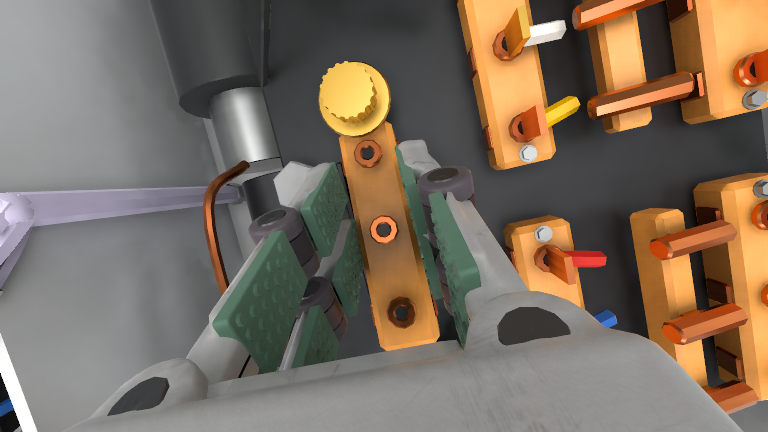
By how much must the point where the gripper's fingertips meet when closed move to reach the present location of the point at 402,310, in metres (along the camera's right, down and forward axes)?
(0.011, 0.040, 0.005)

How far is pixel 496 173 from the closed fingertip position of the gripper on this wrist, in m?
0.078

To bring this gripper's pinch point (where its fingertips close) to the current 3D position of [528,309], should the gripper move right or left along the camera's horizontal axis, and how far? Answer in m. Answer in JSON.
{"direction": "right", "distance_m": 0.021}

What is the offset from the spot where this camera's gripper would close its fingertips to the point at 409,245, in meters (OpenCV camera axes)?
(0.014, 0.012, 0.010)

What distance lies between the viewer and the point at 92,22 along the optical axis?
1.036 feet

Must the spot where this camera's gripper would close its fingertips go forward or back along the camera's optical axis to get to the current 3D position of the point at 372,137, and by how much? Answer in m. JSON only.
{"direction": "forward", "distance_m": 0.019}

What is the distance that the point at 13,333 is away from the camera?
0.682 ft

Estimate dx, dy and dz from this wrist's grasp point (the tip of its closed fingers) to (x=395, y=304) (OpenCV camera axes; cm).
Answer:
(0.7, 3.8, 0.4)

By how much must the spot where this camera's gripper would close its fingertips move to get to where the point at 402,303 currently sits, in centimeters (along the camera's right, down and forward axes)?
(1.0, 3.7, 0.4)

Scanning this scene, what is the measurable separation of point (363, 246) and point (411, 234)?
2.4 cm

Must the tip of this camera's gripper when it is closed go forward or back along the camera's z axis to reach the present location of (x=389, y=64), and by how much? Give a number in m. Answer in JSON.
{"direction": "forward", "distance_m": 0.035}

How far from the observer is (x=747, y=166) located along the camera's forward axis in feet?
0.496

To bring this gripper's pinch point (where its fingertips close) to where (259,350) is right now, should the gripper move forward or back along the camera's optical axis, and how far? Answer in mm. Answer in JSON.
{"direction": "back", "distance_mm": 66}

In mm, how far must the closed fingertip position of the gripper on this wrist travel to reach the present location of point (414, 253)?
25

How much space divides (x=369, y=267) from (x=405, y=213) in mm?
31

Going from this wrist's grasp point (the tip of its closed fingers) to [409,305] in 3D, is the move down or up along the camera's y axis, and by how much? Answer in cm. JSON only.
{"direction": "down", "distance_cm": 3.8}

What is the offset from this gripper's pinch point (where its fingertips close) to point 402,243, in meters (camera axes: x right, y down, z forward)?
(0.011, 0.011, 0.011)

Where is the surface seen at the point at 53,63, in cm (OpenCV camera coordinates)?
(-29.9, -13.8, 27.0)

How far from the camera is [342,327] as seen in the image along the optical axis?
0.364 feet

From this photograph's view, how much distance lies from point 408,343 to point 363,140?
97 mm
